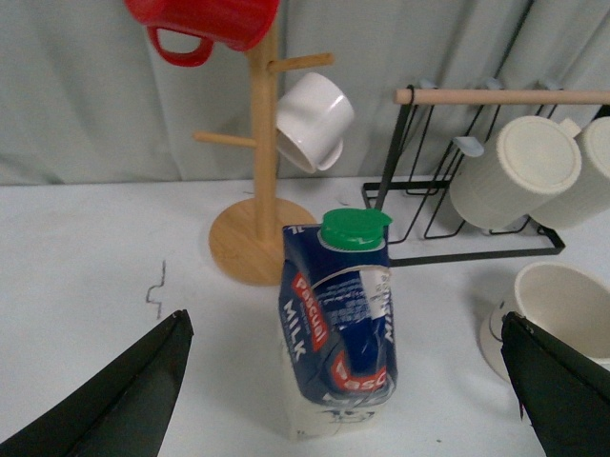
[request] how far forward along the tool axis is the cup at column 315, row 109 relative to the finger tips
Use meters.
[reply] 0.267 m
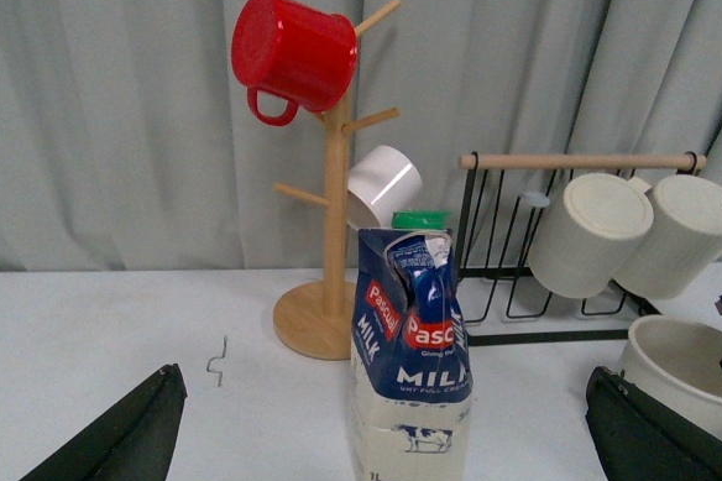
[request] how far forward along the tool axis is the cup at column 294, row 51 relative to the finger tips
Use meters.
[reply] 0.284 m
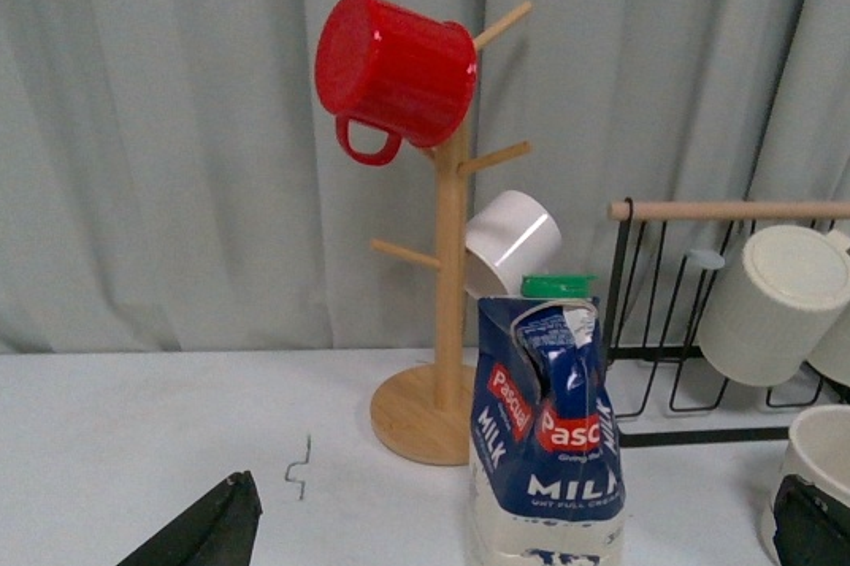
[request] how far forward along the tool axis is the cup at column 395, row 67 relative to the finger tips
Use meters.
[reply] 0.284 m
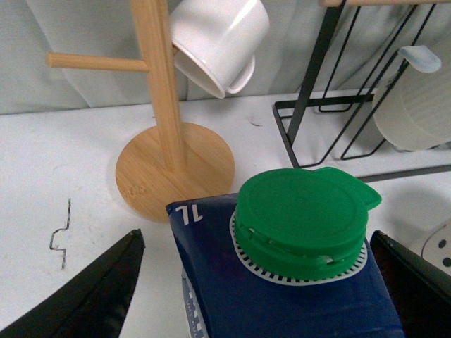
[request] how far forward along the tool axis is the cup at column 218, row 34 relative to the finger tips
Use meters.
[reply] 0.137 m
